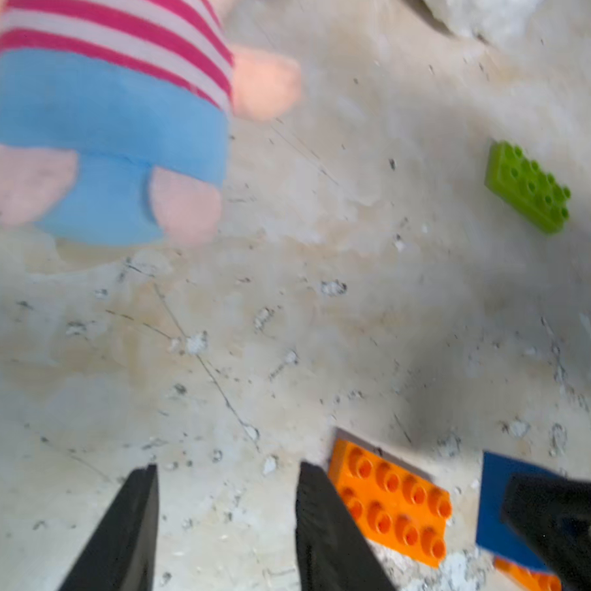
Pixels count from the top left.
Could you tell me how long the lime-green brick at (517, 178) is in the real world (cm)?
6.9 centimetres
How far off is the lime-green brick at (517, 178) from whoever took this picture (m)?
0.280 metres
